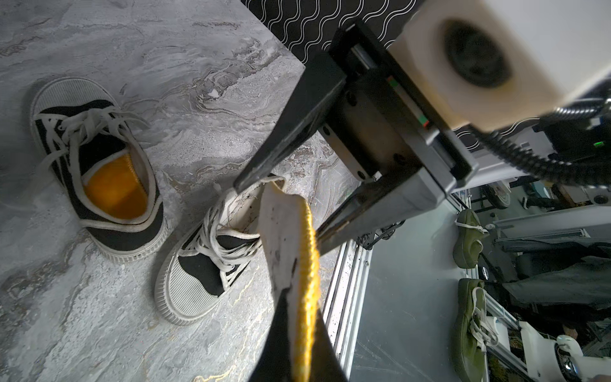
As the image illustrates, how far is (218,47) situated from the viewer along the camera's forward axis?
1.550ft

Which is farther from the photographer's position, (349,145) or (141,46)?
(141,46)

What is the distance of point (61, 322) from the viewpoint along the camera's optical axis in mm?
235

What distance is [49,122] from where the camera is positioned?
251mm

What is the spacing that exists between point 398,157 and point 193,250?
270mm

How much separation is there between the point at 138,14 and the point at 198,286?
1.534ft

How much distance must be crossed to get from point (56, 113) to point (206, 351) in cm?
34.0

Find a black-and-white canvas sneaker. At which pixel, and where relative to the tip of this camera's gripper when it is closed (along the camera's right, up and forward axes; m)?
[126, 238], offset (-0.196, -0.011, 0.145)

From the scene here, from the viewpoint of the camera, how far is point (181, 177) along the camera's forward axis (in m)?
0.347

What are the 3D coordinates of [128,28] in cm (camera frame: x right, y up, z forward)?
(-30.5, 25.2, 37.8)

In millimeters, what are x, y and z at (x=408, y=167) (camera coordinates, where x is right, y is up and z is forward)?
(63, 7, 125)

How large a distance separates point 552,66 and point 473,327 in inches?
28.95

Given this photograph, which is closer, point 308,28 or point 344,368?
point 344,368

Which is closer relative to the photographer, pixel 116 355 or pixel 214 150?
pixel 116 355

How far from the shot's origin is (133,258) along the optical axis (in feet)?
0.866

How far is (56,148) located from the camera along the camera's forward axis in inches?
9.56

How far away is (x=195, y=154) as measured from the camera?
1.220 ft

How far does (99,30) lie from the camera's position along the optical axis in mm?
351
